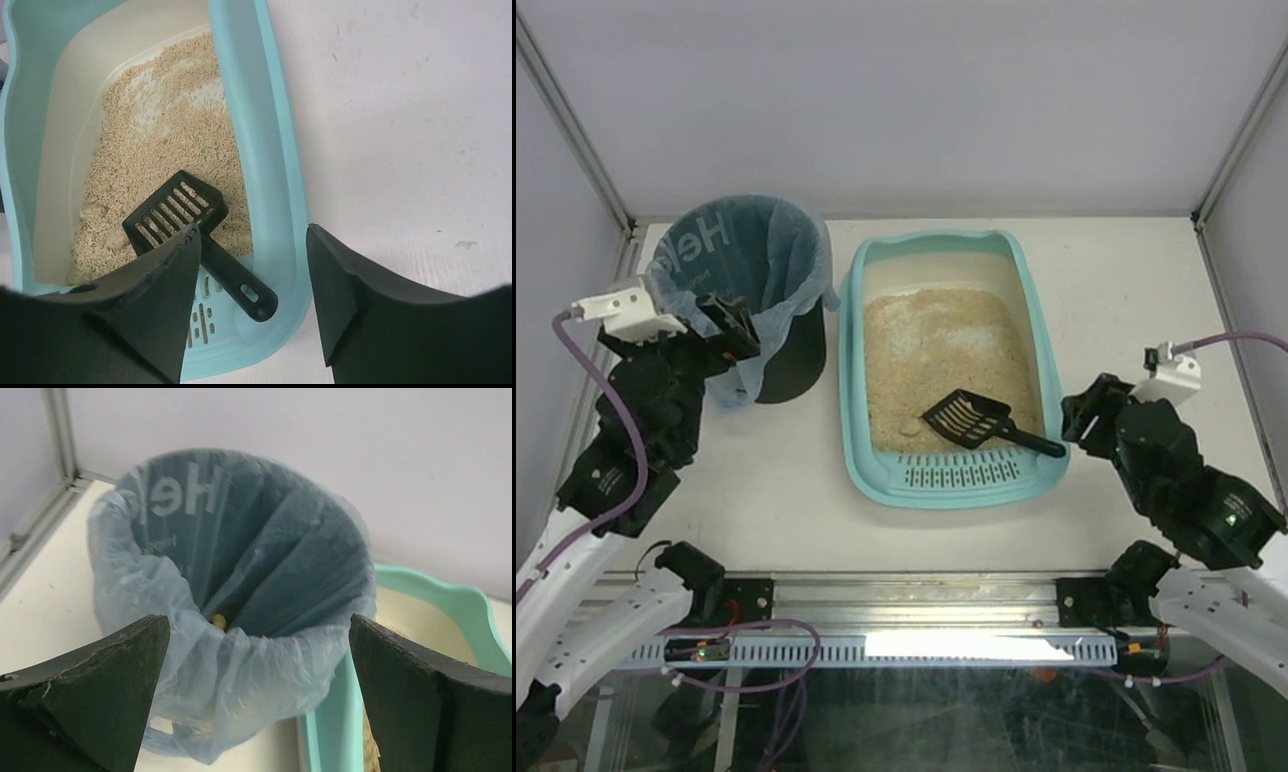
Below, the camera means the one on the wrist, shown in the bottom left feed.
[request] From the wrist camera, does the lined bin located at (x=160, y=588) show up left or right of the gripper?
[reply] The lined bin located at (x=160, y=588) is positioned to the gripper's left.
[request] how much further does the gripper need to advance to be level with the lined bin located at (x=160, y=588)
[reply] Along the gripper's pointing direction, the lined bin located at (x=160, y=588) lies ahead of the fingertips by 45 mm.
